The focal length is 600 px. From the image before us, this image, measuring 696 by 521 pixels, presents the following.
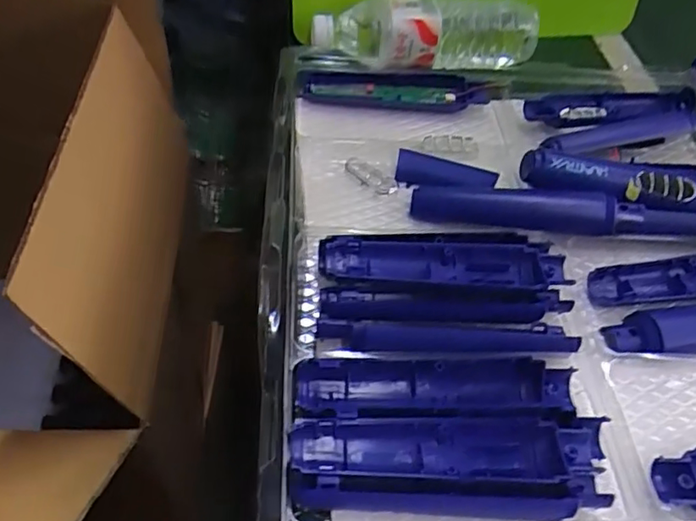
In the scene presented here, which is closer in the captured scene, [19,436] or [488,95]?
[19,436]

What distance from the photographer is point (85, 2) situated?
0.533 meters

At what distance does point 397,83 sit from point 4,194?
569mm

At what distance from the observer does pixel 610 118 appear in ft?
1.763

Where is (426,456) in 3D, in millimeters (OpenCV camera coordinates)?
(44, 110, 339)

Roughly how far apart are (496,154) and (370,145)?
11.0 cm

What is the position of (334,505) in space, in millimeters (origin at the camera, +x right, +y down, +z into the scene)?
(-7, 130, 319)

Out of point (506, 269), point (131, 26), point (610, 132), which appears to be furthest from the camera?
point (131, 26)

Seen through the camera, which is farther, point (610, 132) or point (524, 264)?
point (610, 132)

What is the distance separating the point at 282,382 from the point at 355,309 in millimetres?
69

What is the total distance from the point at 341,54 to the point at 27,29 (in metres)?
0.329

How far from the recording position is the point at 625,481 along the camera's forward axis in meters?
0.347

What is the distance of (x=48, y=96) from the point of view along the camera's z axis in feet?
2.209

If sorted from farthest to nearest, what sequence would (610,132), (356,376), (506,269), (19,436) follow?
(610,132) > (19,436) > (506,269) > (356,376)

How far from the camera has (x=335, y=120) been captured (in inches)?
21.34

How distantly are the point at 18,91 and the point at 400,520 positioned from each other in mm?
641

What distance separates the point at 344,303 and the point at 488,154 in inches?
8.48

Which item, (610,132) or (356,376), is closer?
(356,376)

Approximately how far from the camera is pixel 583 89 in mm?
556

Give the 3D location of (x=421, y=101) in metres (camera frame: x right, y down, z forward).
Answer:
(0.067, -0.144, 0.547)

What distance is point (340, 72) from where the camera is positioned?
0.557m

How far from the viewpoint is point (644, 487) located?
348 millimetres

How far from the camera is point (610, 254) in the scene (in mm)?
439
